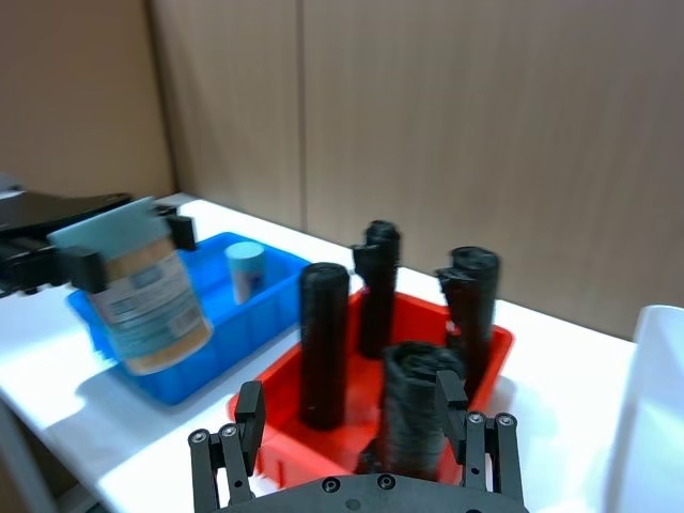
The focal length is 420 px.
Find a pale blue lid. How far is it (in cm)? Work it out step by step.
Pixel: (122, 230)
Edge pixels: (101, 213), (117, 256)
Size in the image = sqrt((117 - 101)**2 + (256 - 213)**2) = 46 px
Actual size ~ 2.0 cm
Depth = focal length * actual size / size in the image = 420 * 2.0 / 46 = 18.3 cm
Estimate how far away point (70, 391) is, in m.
0.434
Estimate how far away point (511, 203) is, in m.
0.558
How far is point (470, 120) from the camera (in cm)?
54.9
